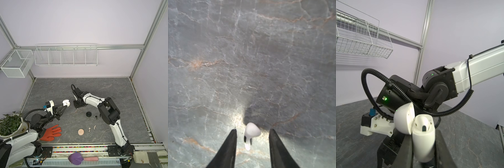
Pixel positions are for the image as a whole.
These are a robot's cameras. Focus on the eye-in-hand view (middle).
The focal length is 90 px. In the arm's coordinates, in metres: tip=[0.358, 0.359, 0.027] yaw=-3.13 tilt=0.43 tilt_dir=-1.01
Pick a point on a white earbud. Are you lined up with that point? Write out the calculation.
White earbud: at (252, 131)
Spot straight below the gripper: (251, 133)
Gap right in the picture: about 0.001 m
Gap up in the picture: about 0.002 m
Picture right, in the arm's axes = (cos(yaw), sin(yaw)) = (cos(-3.13), sin(-3.13)) = (-1.000, -0.012)
Picture up, in the arm's axes = (-sin(yaw), cos(yaw)) = (0.012, -1.000)
Move = gap right * picture right + gap up * picture up = 0.001 * (-1.000, -0.012) + 0.002 * (0.012, -1.000) = (-0.001, -0.002) m
New position = tip + move = (0.358, 0.359) + (-0.001, -0.002) = (0.357, 0.357) m
Distance to move = sqrt((-0.001)^2 + (-0.002)^2) = 0.002 m
Lined up (within 0.02 m)? 0.002 < 0.02, so yes
